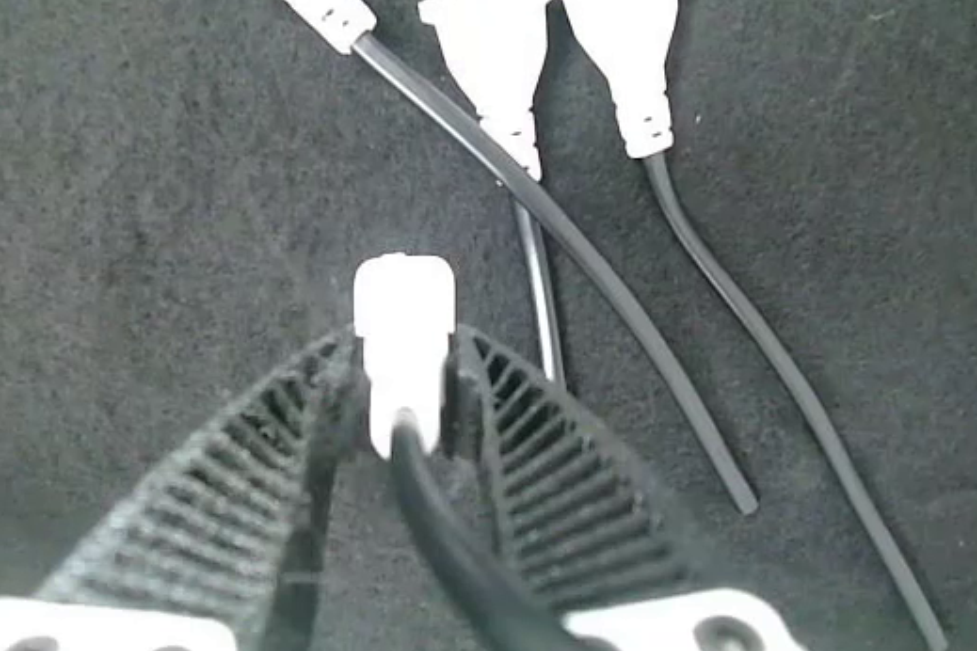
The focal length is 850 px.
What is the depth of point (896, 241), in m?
0.171
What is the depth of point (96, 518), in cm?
19.4
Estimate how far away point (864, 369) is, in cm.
17.6
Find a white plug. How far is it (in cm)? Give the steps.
Location: (407, 333)
Edges: (362, 355), (448, 355)
Span in the image = 448 − 362 = 86 px
Real span ≈ 1.3 cm
Distance = focal length × real span ÷ span in the image = 850 × 1.3 ÷ 86 = 12.8 cm
